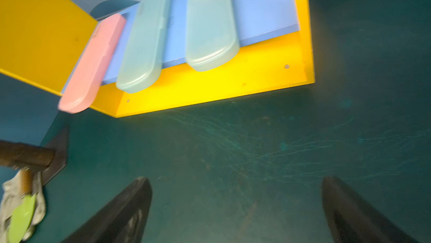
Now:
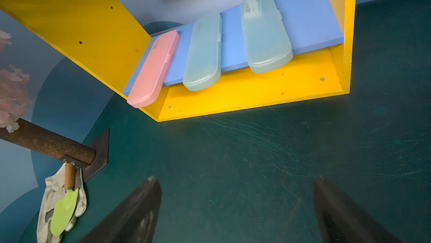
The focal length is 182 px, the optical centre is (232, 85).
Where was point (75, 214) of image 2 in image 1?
[32, 222]
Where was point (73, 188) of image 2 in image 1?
[30, 194]
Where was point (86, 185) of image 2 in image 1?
[45, 189]
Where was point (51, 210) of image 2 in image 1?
[10, 217]
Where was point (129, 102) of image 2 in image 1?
[61, 107]
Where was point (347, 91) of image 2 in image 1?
[312, 81]
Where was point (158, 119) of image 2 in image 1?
[116, 115]
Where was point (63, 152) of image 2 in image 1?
[11, 158]
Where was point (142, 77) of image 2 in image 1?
[78, 75]
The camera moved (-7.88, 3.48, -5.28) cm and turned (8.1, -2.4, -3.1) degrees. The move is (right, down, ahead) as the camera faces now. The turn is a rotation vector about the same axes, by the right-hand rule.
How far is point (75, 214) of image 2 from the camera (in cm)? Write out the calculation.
Match in image 1: (32, 222)
Lens distortion: small, but non-square pixels can throw off triangulation
Depth by eye ≈ 47.2 cm
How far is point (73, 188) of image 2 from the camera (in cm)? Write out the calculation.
Match in image 1: (30, 194)
Lens distortion: small, but non-square pixels can throw off triangulation
Depth by eye ≈ 52.8 cm
